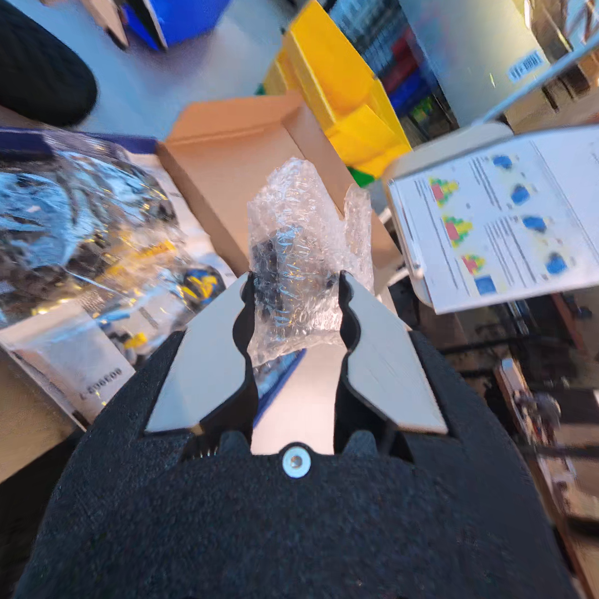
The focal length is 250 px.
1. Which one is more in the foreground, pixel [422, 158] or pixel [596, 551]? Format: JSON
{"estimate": "pixel [422, 158]"}
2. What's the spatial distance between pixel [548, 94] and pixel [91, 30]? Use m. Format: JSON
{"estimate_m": 5.37}
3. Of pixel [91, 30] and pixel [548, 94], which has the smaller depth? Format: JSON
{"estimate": "pixel [91, 30]"}
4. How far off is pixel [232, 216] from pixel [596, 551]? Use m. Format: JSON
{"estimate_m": 2.66}
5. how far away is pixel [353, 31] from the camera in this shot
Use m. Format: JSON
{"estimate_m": 4.58}
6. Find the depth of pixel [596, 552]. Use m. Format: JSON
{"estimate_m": 1.46}
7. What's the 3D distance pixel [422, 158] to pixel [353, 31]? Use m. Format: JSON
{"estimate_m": 6.19}
